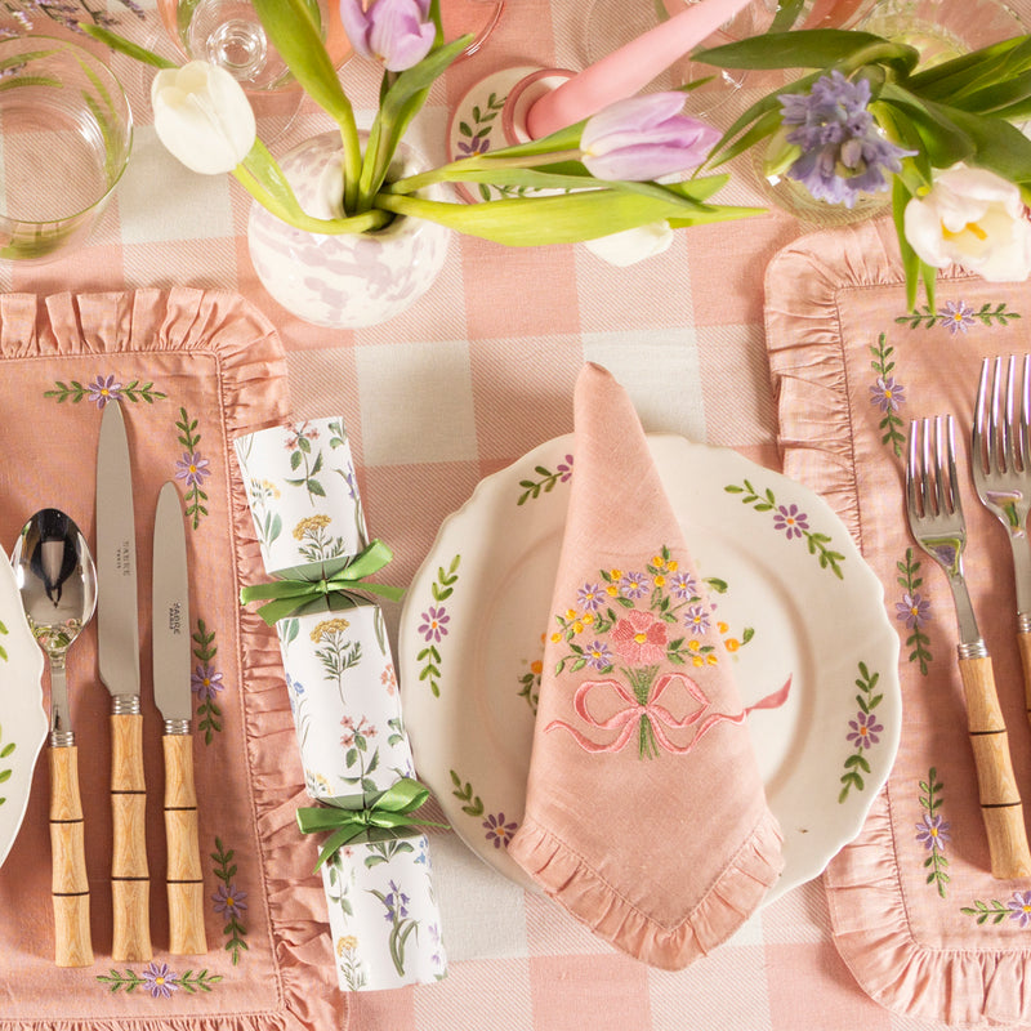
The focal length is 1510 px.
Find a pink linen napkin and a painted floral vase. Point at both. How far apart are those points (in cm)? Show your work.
Pink linen napkin: pixel (642, 721), depth ≈ 65.9 cm
Painted floral vase: pixel (348, 258), depth ≈ 60.2 cm
Offset in the image plane ≈ 22.7 cm
Depth offset = 65.9 − 60.2 = 5.7 cm
Straight-line distance = √(offset in the image plane² + depth offset²) = √(22.7² + 5.7²) = 23.4 cm
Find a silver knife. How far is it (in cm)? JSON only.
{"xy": [120, 683], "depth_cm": 66.9}
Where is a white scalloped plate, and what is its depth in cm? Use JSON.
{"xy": [759, 594], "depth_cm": 70.0}
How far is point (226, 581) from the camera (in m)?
0.691
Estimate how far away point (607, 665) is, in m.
0.662
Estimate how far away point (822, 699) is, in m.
0.695
